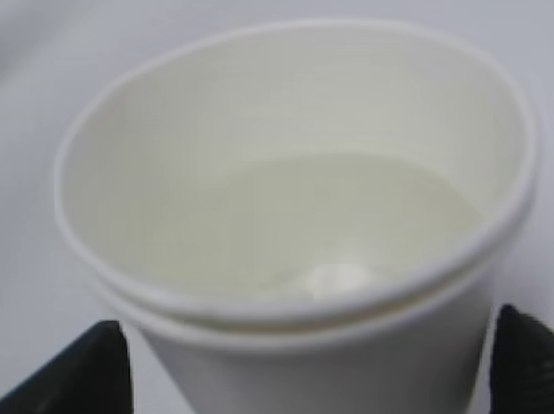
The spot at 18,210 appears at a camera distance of 25.9 centimetres.
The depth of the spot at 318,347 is 8.8 centimetres.
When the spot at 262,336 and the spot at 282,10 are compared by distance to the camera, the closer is the spot at 262,336.
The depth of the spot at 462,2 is 32.4 centimetres.
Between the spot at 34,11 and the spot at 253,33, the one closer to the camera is the spot at 253,33.
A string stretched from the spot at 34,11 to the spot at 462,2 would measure 24.9 centimetres.
